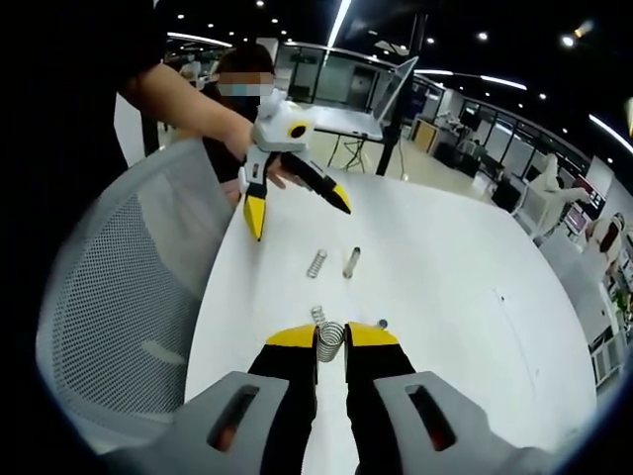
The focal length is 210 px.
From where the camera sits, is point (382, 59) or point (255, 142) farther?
point (382, 59)

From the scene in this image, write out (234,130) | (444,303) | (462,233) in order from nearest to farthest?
(234,130) → (444,303) → (462,233)

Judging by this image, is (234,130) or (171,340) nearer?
(171,340)

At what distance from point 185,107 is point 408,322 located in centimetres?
48.0

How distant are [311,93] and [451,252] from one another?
552.6cm

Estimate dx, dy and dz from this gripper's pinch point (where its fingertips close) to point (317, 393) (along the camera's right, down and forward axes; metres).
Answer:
(-0.011, 0.116, 0.059)

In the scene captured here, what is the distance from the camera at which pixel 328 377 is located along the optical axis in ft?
0.664

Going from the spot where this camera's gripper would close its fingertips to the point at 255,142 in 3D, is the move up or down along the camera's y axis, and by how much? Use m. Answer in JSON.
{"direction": "up", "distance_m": 0.186}

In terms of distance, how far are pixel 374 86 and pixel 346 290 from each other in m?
5.782

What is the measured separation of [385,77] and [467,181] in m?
3.352

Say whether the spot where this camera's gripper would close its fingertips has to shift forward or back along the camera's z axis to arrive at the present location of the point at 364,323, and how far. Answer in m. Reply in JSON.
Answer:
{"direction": "forward", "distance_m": 0.142}

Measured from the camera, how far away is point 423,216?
1.745 feet

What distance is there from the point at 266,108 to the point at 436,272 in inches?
15.96

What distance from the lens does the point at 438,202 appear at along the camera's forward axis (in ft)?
2.062

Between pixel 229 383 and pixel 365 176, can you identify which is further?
pixel 365 176

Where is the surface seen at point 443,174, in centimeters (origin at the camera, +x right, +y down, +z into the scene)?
(242.8, -121.1, 367.7)

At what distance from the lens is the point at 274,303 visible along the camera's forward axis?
266 mm

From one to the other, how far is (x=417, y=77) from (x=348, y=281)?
651.0 centimetres

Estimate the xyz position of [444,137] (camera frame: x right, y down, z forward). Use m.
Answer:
(2.918, -2.357, 4.113)

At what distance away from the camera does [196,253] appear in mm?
287

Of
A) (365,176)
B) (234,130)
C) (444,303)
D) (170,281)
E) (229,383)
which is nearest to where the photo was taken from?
(229,383)

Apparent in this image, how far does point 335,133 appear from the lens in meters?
0.513

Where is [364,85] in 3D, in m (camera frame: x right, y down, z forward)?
(1.032, -3.827, 4.373)

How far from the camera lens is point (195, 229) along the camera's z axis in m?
0.293

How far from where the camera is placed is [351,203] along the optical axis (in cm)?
50.0

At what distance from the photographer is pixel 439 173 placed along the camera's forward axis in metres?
3.652

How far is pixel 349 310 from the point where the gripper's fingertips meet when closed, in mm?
165
